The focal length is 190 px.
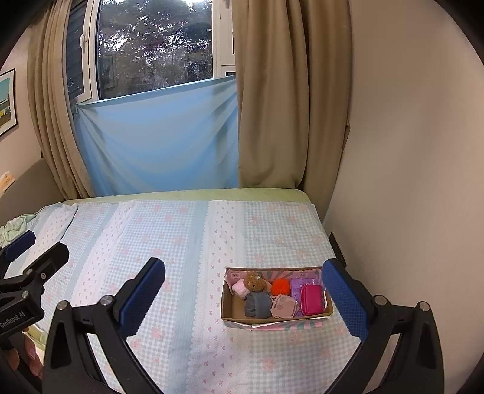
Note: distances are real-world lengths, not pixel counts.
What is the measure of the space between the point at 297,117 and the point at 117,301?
0.915 metres

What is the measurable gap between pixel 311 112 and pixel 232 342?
98.4 cm

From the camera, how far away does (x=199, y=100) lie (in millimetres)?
921

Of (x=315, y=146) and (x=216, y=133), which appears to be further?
(x=216, y=133)

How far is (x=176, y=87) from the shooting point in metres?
0.854

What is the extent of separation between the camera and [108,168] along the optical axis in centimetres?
107.8

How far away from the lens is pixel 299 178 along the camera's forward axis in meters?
0.981

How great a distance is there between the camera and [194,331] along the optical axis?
448 mm

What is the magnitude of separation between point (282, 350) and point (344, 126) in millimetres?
976

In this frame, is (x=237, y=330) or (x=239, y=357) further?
(x=237, y=330)

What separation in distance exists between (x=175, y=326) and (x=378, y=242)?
0.793 meters

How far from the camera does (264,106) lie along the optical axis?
782mm

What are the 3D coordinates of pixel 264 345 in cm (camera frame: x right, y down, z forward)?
(6.3, 38.8, 41.2)

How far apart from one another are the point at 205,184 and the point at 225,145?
0.302 meters

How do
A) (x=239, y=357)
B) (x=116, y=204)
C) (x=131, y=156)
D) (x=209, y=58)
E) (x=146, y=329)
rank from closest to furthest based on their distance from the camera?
(x=239, y=357), (x=146, y=329), (x=209, y=58), (x=116, y=204), (x=131, y=156)

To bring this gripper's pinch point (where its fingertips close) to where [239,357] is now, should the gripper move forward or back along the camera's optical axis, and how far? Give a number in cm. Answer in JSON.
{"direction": "forward", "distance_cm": 25.6}

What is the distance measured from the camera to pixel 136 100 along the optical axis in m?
0.857

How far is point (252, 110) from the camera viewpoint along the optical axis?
2.576 ft

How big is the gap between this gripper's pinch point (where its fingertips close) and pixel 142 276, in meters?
0.071

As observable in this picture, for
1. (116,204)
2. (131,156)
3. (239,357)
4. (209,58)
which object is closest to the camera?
(239,357)

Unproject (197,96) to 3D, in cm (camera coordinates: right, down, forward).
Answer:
(-25.3, -62.7, 90.2)

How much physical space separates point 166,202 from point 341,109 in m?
1.021

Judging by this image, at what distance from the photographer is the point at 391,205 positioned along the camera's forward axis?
0.522 metres

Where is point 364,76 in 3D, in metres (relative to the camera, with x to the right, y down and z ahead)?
(0.556, -0.588, 0.546)

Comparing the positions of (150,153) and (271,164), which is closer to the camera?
(271,164)

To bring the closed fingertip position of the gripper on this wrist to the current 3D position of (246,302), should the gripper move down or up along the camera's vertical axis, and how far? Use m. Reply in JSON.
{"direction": "down", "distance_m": 0.243}

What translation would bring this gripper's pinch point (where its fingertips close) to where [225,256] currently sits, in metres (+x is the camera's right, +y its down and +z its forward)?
(-0.065, 0.148, 0.544)
